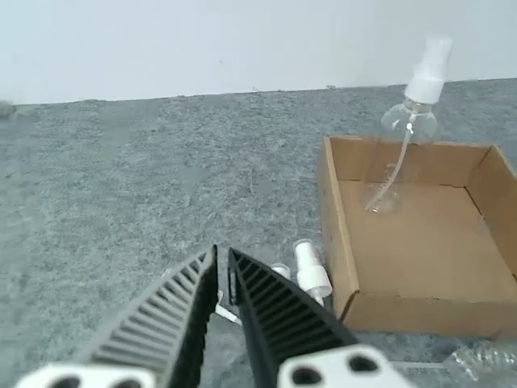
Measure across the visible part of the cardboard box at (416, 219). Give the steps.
Actual span ≈ 14.1 cm
Endpoints: (416, 145), (416, 331)
Span in the image = 331 − 145 = 186 px
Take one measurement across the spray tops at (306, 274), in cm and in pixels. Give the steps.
Actual span ≈ 2.3 cm
Endpoints: (296, 278), (324, 267)
Span in the image = √((324 − 296)² + (278 − 267)²) = 30 px
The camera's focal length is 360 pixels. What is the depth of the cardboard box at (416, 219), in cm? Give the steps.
Distance from the camera = focal length × actual span / span in the image = 360 × 14.1 / 186 = 27.3 cm
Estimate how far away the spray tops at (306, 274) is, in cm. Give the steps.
Distance from the camera = focal length × actual span / span in the image = 360 × 2.3 / 30 = 27.6 cm
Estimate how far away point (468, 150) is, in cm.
33.4
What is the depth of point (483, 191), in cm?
33.4
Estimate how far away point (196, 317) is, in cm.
9.6
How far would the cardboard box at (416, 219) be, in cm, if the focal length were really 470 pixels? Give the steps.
Distance from the camera = focal length × actual span / span in the image = 470 × 14.1 / 186 = 35.6 cm
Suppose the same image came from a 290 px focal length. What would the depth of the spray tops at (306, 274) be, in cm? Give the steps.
Distance from the camera = focal length × actual span / span in the image = 290 × 2.3 / 30 = 22.2 cm
